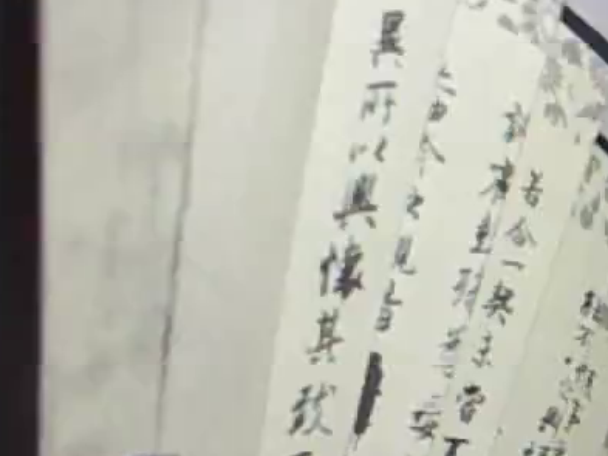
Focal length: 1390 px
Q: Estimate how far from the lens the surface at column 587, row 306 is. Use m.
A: 0.345
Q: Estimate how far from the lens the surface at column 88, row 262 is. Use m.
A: 0.151
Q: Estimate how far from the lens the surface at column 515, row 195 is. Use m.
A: 0.278
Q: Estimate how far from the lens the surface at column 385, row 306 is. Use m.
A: 0.232
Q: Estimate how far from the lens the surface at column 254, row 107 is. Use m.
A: 0.177
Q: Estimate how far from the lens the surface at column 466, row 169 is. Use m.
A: 0.250
